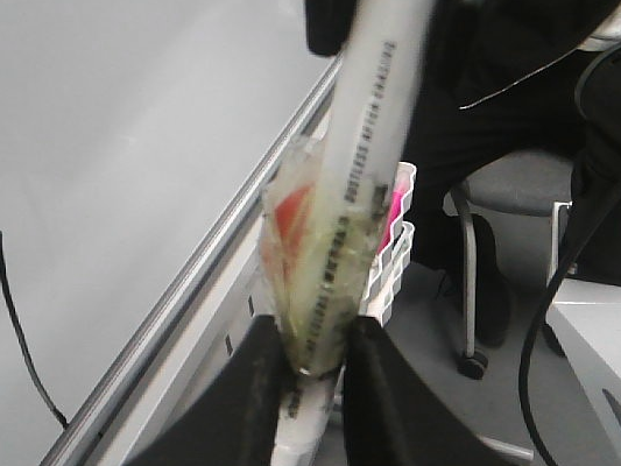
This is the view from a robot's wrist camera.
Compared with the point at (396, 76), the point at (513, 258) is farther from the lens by one thousand three hundred forty-four millimetres.
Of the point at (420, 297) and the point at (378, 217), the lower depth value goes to the point at (378, 217).
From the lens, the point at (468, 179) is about one thousand fifty-five millimetres away.
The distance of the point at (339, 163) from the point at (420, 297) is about one thousand three hundred four millimetres.
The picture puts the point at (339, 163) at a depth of ninety-nine millimetres.
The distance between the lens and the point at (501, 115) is nine hundred ninety millimetres.
